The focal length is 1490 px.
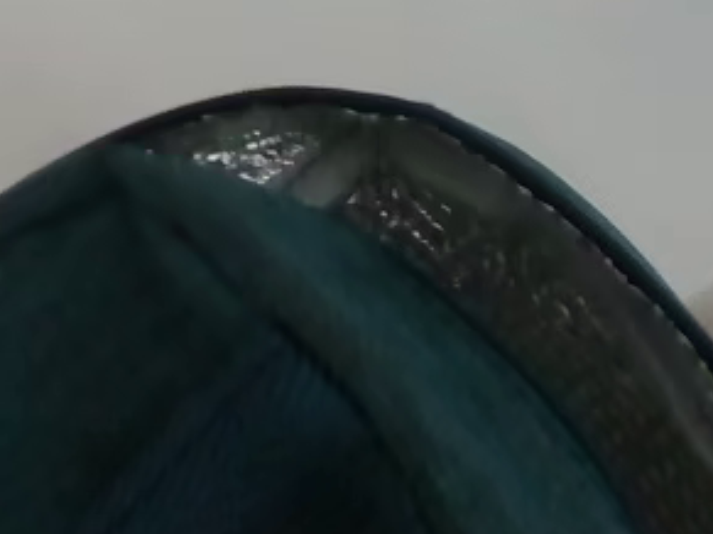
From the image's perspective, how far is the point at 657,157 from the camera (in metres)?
0.73

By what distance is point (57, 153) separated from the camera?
0.48 metres

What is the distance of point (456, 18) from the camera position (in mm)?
696

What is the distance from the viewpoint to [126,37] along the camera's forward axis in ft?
1.76

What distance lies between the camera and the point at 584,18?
776mm

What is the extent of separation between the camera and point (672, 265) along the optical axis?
674 millimetres

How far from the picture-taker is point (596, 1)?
0.80m
